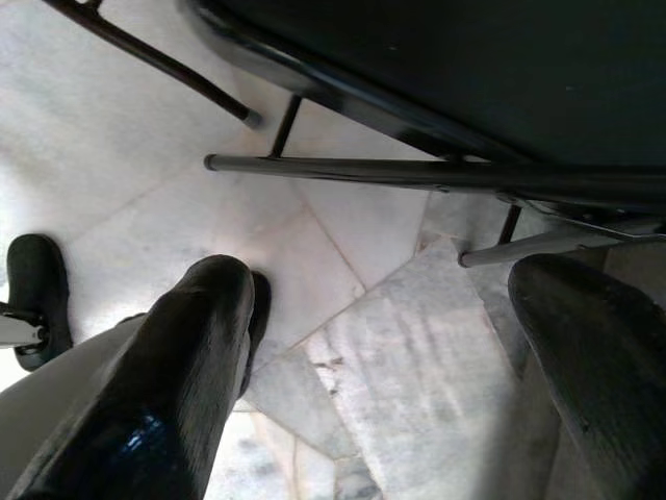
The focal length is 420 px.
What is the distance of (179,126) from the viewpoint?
614 mm

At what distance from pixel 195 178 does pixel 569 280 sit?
0.60 meters

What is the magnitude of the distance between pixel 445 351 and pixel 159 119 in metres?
0.56

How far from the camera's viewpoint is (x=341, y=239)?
65.3cm

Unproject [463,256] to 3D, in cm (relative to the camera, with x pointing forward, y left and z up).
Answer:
(66.4, -20.4, -2.0)

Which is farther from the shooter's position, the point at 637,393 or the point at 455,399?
the point at 455,399

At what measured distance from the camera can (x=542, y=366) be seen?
8.8 cm

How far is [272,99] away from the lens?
630mm

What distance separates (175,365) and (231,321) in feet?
0.07

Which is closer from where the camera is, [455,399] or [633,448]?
[633,448]

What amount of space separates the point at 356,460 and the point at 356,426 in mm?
55

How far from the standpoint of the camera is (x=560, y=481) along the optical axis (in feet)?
1.56

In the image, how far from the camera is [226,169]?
584 millimetres

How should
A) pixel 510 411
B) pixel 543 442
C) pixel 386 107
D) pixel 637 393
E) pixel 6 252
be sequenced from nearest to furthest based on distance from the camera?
pixel 637 393 → pixel 386 107 → pixel 543 442 → pixel 6 252 → pixel 510 411

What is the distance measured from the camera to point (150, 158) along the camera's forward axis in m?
0.61

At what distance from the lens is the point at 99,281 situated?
1.993ft

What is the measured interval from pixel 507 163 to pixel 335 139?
40.0 centimetres

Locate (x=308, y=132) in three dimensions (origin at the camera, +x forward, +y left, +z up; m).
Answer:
(0.641, 0.039, 0.169)

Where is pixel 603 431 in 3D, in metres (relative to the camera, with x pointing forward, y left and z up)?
(0.069, -0.045, -0.031)

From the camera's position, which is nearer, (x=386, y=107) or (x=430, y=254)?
(x=386, y=107)

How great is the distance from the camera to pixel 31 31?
1.925 ft

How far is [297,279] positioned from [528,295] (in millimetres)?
562

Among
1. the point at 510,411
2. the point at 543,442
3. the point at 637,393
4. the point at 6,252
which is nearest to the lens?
the point at 637,393
